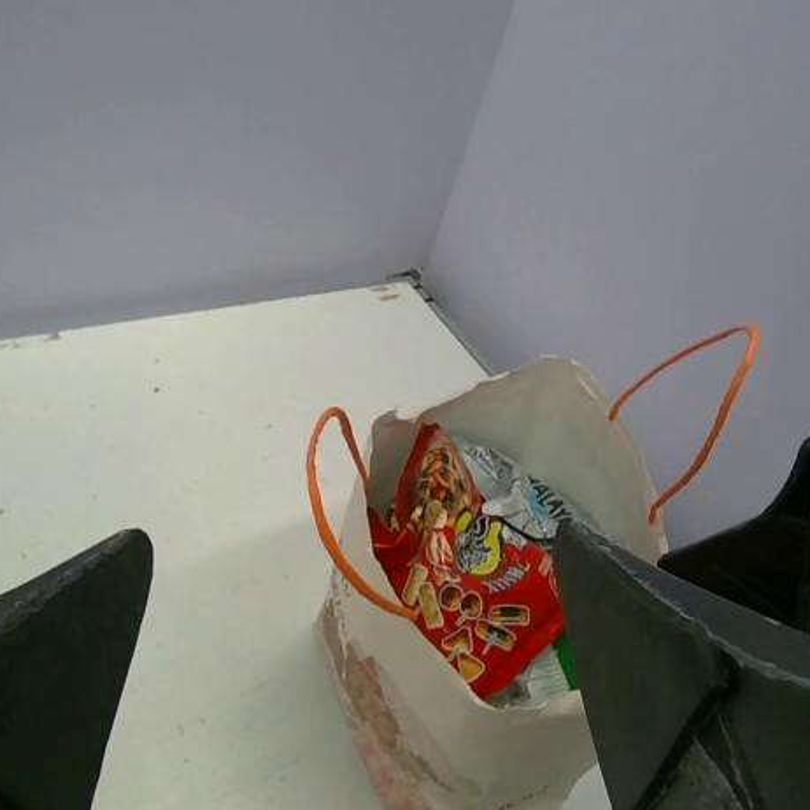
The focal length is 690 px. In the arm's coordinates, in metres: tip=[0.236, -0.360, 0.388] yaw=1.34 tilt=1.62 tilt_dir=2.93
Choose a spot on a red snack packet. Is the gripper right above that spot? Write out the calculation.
Red snack packet: at (476, 579)
Where the gripper would land: below the image
Offset right in the image ≈ 0.092 m
Offset up in the image ≈ 0.095 m
Image right, in the arm's axes = (cos(yaw), sin(yaw)) = (cos(1.34), sin(1.34)) = (0.229, 0.973)
Image up, in the arm's axes = (-sin(yaw), cos(yaw)) = (-0.973, 0.229)
Move = offset right × image right + offset up × image up = 0.092 × (0.229, 0.973) + 0.095 × (-0.973, 0.229) = (-0.071, 0.111) m
Target = tip + move = (0.236, -0.360) + (-0.071, 0.111) = (0.165, -0.249) m
Distance to move = √((-0.071)² + 0.111²) = 0.132 m
Lined up (within 0.02 m)? 0.132 ≥ 0.02, so no
